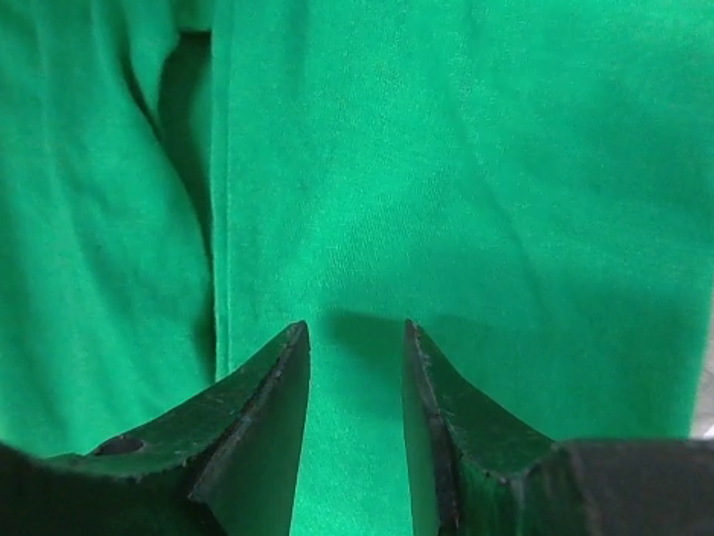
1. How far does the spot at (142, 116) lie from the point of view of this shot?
The spot at (142, 116) sits about 15.8 centimetres away.
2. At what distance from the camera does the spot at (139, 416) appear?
Close to 18.0 centimetres.
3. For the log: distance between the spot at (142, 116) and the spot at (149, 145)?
Somewhere around 0.8 centimetres.
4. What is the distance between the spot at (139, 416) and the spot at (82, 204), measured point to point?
6.4 centimetres
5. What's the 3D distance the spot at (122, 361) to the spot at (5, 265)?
The distance is about 4.7 centimetres.
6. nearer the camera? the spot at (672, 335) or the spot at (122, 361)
That would be the spot at (672, 335).
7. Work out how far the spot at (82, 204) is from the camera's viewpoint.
Approximately 16.6 centimetres.
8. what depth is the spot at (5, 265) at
I'd estimate 18.0 centimetres.
